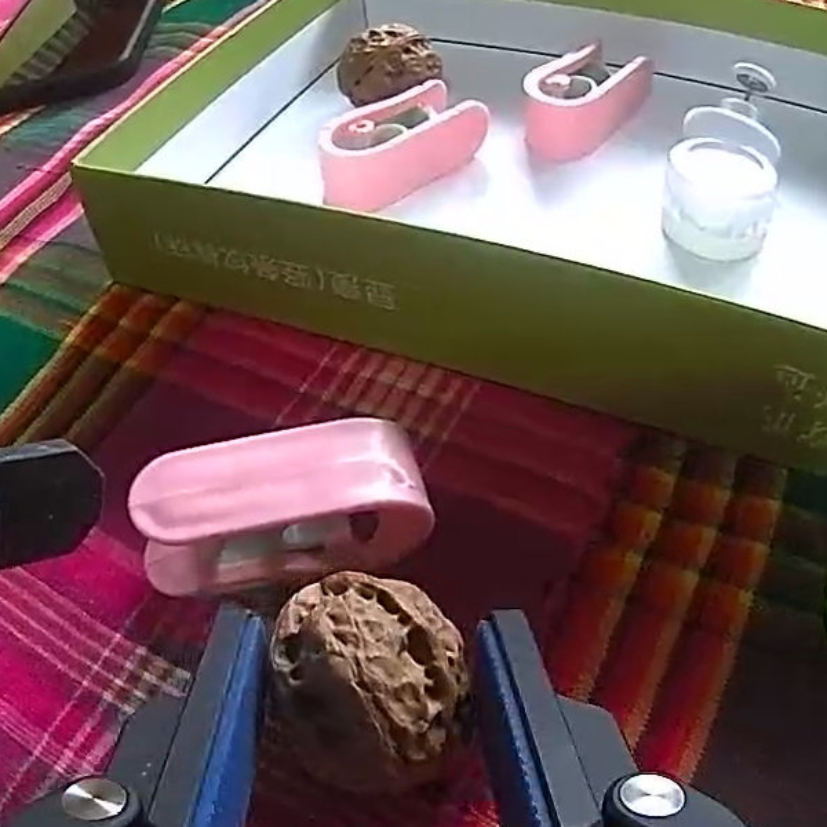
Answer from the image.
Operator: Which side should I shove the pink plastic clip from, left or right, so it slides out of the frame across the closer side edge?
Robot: right
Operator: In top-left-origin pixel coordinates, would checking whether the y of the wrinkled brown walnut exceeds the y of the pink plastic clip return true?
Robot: yes
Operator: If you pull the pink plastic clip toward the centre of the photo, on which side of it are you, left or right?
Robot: right
